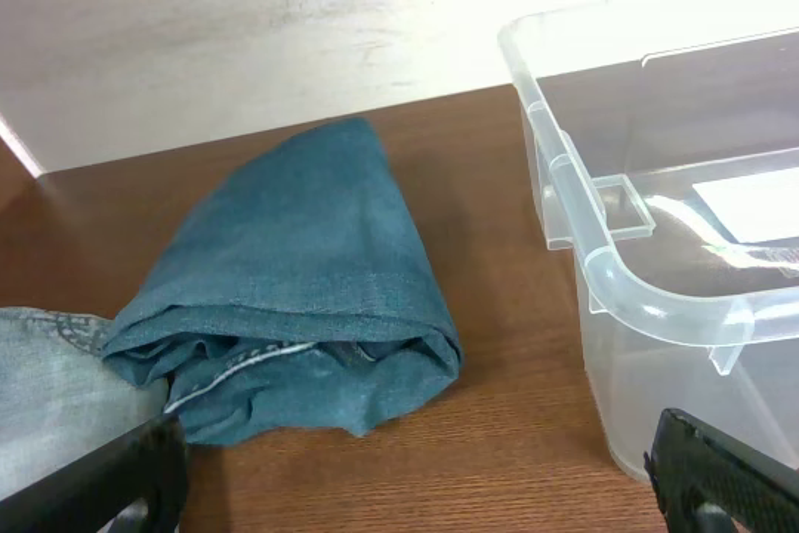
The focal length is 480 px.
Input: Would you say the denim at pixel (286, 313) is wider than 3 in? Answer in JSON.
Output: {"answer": true}
